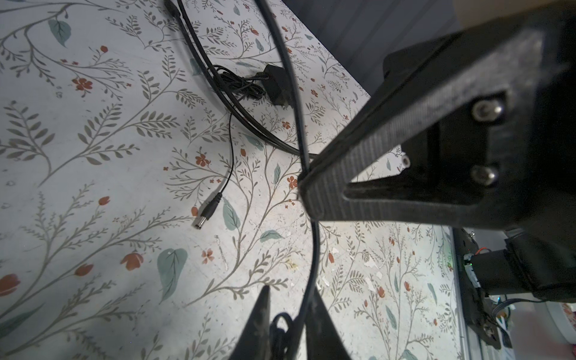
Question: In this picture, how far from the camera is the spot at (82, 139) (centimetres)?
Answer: About 15.8 centimetres.

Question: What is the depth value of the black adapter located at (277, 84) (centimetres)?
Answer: About 28.8 centimetres.

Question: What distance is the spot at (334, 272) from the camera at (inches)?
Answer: About 8.8 inches.

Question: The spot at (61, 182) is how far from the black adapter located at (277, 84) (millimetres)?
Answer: About 242 millimetres.

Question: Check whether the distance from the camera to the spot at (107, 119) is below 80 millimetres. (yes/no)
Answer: No.

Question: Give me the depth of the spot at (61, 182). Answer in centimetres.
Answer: About 14.0 centimetres.

